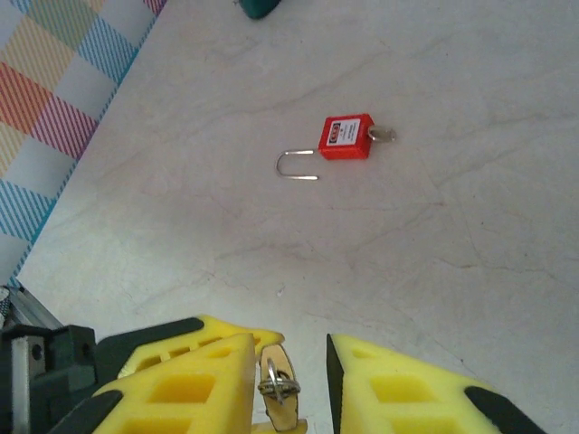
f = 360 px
- TCP to the key along tool axis: 0.9 in.
- fingers-to-key vertical offset, gripper frame: Down by 1.6 in.
- sideways offset of the key from fingertips: Left by 0.1 in.
